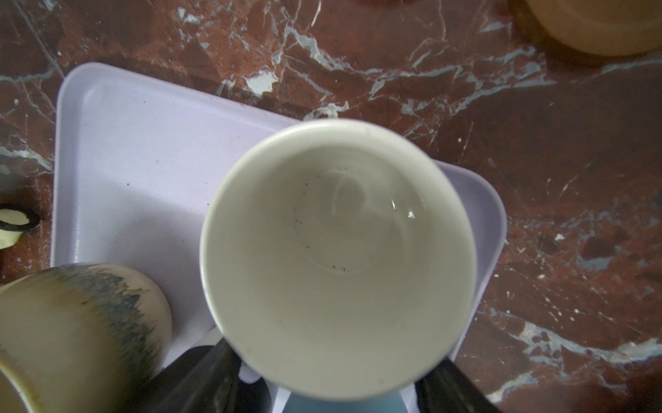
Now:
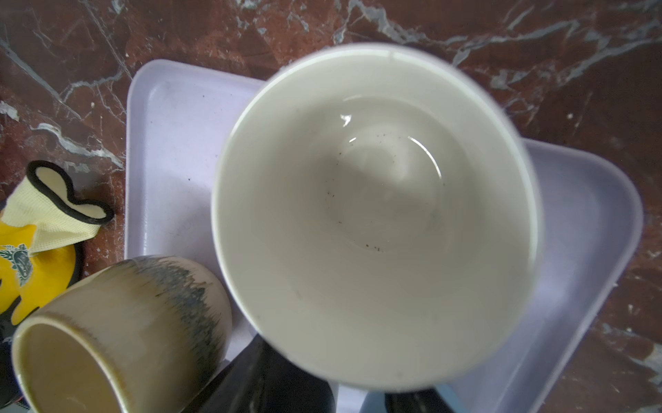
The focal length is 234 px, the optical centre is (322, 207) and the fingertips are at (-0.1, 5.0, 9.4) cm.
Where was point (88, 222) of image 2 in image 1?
[6, 229]
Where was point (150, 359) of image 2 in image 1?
[72, 369]
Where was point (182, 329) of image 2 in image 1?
[110, 336]
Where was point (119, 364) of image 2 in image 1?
[32, 376]
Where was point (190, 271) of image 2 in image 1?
[124, 277]
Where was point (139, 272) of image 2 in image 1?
[63, 280]
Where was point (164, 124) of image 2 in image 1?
[100, 127]
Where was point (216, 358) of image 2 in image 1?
[150, 365]
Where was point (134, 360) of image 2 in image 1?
[52, 371]
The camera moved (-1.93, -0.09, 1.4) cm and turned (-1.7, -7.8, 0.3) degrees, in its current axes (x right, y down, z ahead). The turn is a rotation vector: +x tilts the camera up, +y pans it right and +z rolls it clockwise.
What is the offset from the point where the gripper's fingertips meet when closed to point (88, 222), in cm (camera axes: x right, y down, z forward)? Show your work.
In image 1: (6, 229)
Lens distortion: small
Without the rotation = (6, 229) rotated by (1.7, 7.8, -0.3) degrees = (83, 221)
Parallax in x = 83 - 88 = -5 px, too small to triangulate
Depth by eye ≈ 19.8 cm
Right of the camera = (x - centre x) * depth / focal length = (88 - 322) * 19.8 / 234 = -19.8 cm
Down from the camera = (y - centre y) * depth / focal length = (222 - 207) * 19.8 / 234 = 1.3 cm
From the fingertips = (right, down, depth) - fingertips = (-19.8, 1.3, 19.8) - (-0.1, 5.0, 9.4) = (-19.7, -3.7, 10.4) cm
Between the fingers? no
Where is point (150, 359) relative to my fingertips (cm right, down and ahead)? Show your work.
In image 1: (72, 369)
Lens distortion: small
Without the rotation = (72, 369) rotated by (1.7, 7.8, -0.3) degrees = (136, 342)
Parallax in y = 342 - 359 = -17 px
Pixels from centre = 342 - 207 = 135 px
Depth = (focal length * move down - pixels from centre * move ahead) / parallax = (234 * (-0.09) - 135 * 1.4) / (-17) = (-21.06 - 189) / (-17) = -210.06 / (-17) = 12.4 cm
Right of the camera ≈ -9.1 cm
Down from the camera ≈ 7.6 cm
From the fingertips = (right, down, depth) - fingertips = (-9.1, 7.6, 12.4) - (-0.1, 5.0, 9.4) = (-9.0, 2.6, 3.0) cm
Between the fingers? no
